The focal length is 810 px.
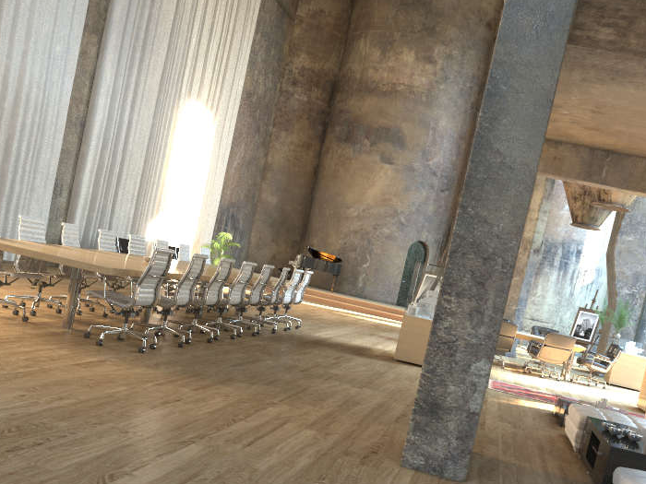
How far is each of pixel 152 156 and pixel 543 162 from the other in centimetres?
980

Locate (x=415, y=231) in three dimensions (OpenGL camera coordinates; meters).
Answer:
(3.08, 0.33, -27.01)

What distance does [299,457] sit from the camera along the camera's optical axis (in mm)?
4967

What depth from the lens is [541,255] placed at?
1008 inches

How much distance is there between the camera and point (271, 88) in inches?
1069

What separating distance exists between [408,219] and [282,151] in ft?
16.1

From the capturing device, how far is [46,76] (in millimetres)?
14766

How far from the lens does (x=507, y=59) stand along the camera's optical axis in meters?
5.33

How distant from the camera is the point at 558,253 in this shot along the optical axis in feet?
83.9

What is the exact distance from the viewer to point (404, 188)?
26857 mm

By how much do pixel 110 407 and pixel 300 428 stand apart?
1368 millimetres

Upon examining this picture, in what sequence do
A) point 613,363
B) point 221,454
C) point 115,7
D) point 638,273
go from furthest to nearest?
point 638,273, point 115,7, point 613,363, point 221,454

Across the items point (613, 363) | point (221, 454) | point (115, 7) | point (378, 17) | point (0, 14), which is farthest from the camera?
point (378, 17)

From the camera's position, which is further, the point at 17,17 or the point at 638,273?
the point at 638,273

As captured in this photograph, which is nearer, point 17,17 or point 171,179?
point 17,17

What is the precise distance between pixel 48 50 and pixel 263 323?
611 centimetres

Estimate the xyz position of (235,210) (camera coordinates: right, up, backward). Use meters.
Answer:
(-2.72, 0.95, -26.00)

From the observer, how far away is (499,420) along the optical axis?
27.0 ft

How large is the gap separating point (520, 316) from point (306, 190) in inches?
474

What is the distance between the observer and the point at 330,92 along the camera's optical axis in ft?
95.7

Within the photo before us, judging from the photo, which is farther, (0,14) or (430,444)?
(0,14)

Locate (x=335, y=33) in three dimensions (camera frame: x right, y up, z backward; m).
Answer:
(0.47, 7.07, -28.89)

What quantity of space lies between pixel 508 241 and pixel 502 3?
25.0 meters
